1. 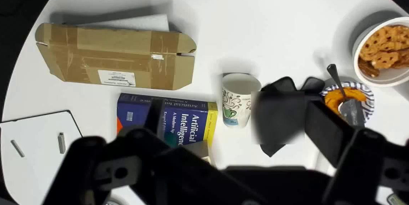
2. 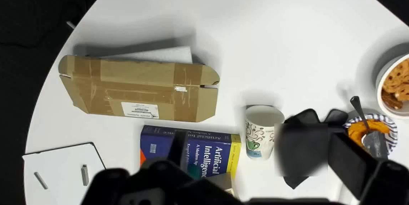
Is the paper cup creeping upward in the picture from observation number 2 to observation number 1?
yes
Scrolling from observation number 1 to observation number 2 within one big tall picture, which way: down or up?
up
